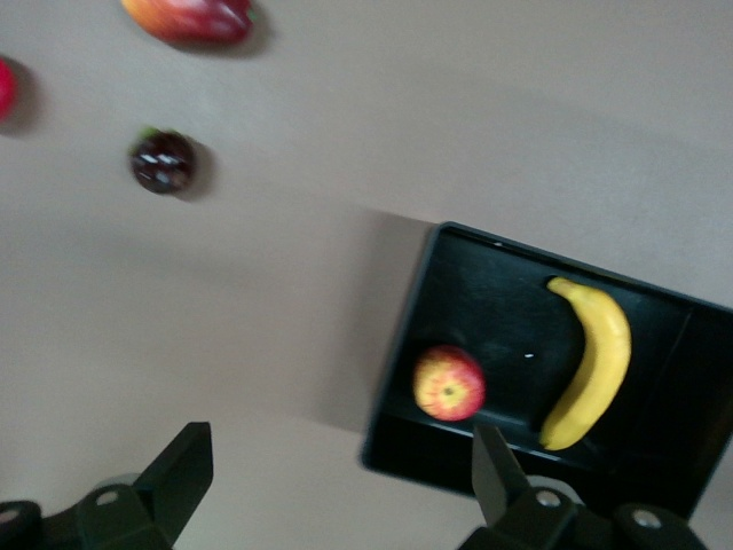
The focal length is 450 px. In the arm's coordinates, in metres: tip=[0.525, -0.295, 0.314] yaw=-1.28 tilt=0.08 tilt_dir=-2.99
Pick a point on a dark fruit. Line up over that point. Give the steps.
Dark fruit: at (164, 160)
Where the gripper would land: (364, 287)
Gap right in the image ≈ -0.180 m
Gap up in the image ≈ 0.131 m
Image right, in the arm's axes = (cos(yaw), sin(yaw)) = (cos(-1.28), sin(-1.28)) = (0.287, -0.958)
Image up, in the arm's axes = (-sin(yaw), cos(yaw)) = (0.958, 0.287)
Move = gap right × image right + gap up × image up = -0.180 × (0.287, -0.958) + 0.131 × (0.958, 0.287) = (0.074, 0.210) m
New position = tip + move = (0.525, -0.295) + (0.074, 0.210) = (0.599, -0.085) m
Distance to move = √(0.074² + 0.210²) = 0.223 m
Already lined up (within 0.02 m)? 0.223 ≥ 0.02, so no
